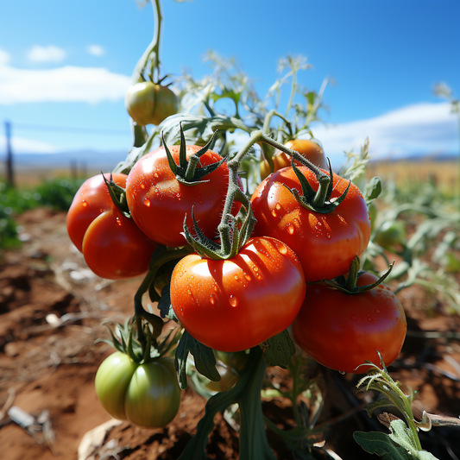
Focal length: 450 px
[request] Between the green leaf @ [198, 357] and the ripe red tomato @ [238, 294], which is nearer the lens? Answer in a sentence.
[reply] Between the green leaf @ [198, 357] and the ripe red tomato @ [238, 294], the nearer to the camera turns out to be the ripe red tomato.
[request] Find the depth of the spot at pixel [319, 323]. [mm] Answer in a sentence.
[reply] The range from the camera to the spot at pixel [319, 323] is 272 mm.
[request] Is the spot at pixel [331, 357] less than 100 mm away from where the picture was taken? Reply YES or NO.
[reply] NO
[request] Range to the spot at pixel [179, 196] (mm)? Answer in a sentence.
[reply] The spot at pixel [179, 196] lies at roughly 260 mm from the camera.
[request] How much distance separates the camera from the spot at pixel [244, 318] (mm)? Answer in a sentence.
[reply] Along the camera's viewing axis, the spot at pixel [244, 318] is 228 mm out.
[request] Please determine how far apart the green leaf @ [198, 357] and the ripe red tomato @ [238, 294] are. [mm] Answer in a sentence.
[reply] Measured in 3D, the distance from the green leaf @ [198, 357] to the ripe red tomato @ [238, 294] is 61 mm.
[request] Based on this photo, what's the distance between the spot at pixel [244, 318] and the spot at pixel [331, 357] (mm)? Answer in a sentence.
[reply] The distance of the spot at pixel [244, 318] from the spot at pixel [331, 357] is about 79 mm.
